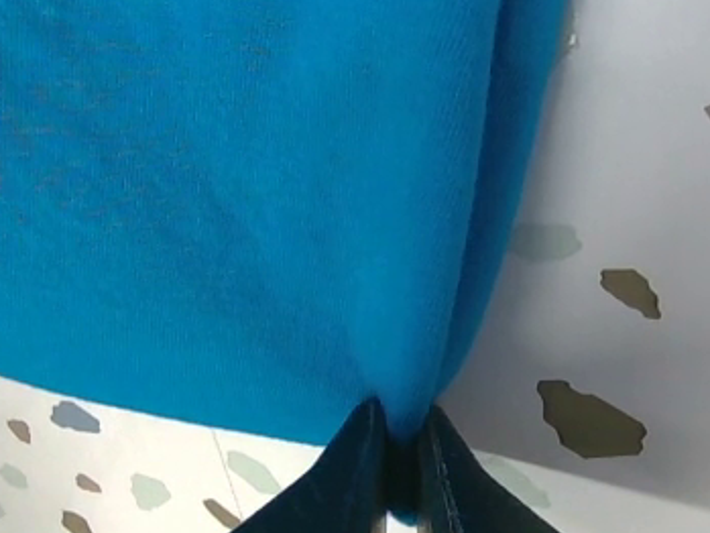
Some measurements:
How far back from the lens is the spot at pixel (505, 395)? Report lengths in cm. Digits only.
13.6
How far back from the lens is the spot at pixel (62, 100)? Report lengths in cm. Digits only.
13.9
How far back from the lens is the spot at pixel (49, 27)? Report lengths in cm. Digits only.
13.1
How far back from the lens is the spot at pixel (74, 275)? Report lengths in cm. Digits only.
15.9
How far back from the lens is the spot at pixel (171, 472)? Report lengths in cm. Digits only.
20.6
